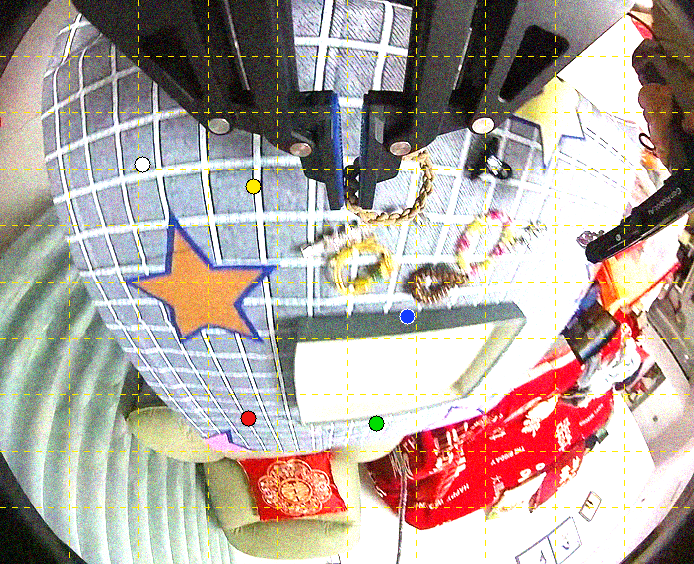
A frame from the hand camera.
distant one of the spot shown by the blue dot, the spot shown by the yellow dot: The spot shown by the blue dot
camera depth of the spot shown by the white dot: 14 cm
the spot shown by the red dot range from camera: 39 cm
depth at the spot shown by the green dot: 48 cm
